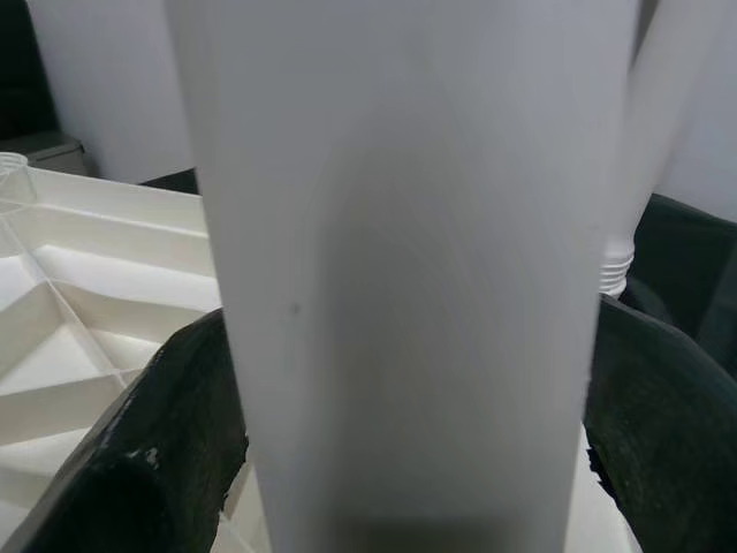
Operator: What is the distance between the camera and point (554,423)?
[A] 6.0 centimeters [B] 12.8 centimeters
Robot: A
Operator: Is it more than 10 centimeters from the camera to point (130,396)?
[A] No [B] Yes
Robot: A
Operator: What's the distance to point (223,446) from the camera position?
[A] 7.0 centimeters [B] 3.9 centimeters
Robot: A
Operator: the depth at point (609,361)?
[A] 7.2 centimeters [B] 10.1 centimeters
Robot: A
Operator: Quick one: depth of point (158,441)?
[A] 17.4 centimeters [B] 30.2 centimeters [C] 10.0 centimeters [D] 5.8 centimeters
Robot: D
